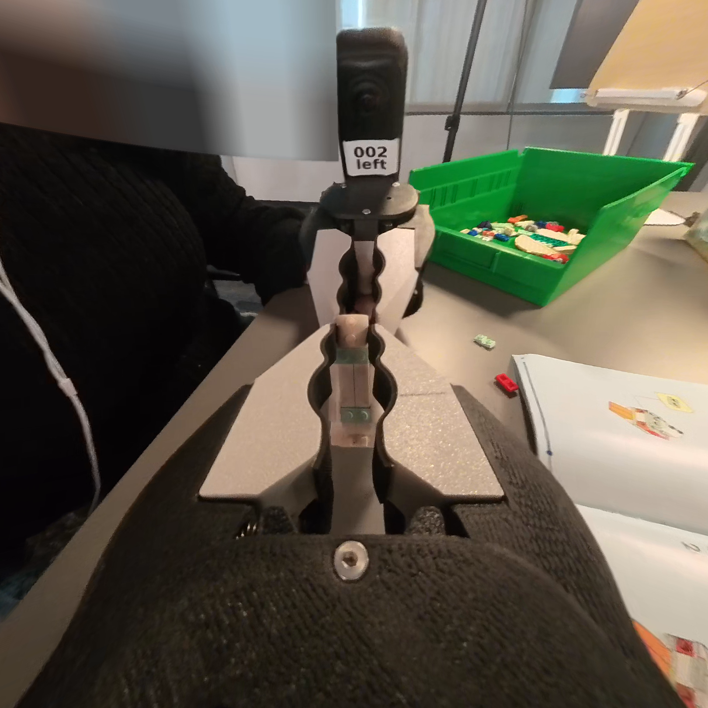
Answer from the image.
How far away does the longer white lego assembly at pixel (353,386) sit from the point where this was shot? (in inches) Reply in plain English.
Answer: The z-distance from the camera to the longer white lego assembly at pixel (353,386) is 5.8 in.
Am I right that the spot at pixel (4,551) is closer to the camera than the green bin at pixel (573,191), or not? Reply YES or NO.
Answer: YES.
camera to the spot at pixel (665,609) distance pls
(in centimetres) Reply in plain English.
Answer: The spot at pixel (665,609) sits 12.3 cm from the camera.
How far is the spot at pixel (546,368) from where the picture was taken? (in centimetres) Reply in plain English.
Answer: The range from the camera to the spot at pixel (546,368) is 23.8 cm.
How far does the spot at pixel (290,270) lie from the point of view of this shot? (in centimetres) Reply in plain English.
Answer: Relative to the camera, the spot at pixel (290,270) sits at a depth of 34.9 cm.
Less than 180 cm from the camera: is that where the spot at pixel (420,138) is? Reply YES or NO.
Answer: NO.
